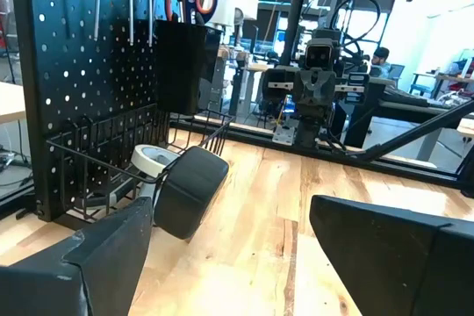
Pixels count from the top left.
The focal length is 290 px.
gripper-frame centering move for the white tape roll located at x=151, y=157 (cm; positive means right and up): -10, -8
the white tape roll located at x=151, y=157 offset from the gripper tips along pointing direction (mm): 304
